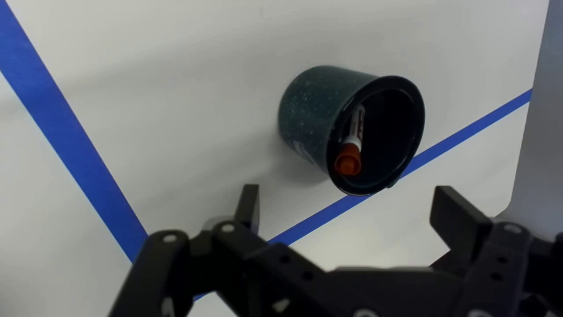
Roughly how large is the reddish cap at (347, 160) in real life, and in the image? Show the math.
Physical size ≈ 2.5 cm
Edge pixels: (347, 143), (347, 175)
Apparent size = 175 - 143 = 32 px
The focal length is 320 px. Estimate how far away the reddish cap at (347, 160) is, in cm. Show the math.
Depth = focal length * physical size / apparent size = 320 * 2.5 / 32 = 25.0 cm
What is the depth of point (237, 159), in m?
0.307
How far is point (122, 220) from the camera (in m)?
0.277
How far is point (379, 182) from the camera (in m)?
0.277
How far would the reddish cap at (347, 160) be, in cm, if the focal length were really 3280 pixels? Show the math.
Depth = focal length * physical size / apparent size = 3280 * 2.5 / 32 = 256.2 cm
